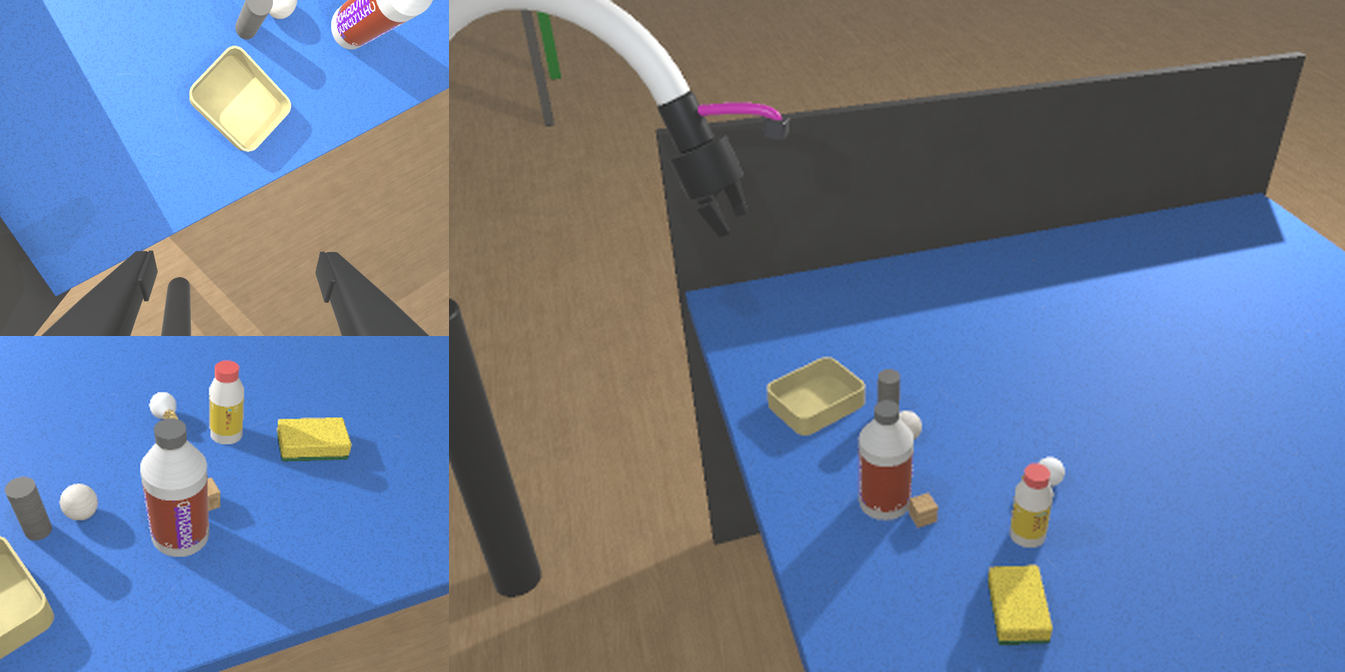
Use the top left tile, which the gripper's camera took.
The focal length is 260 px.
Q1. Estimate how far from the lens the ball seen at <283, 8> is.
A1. ~33.7 centimetres

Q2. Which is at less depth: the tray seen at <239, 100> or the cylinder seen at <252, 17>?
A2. the cylinder

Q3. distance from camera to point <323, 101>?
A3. ~39.4 centimetres

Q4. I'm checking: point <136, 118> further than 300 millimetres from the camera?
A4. yes

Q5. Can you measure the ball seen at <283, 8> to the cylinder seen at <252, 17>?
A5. ~6.2 centimetres

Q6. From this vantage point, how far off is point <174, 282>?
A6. ~101.7 centimetres

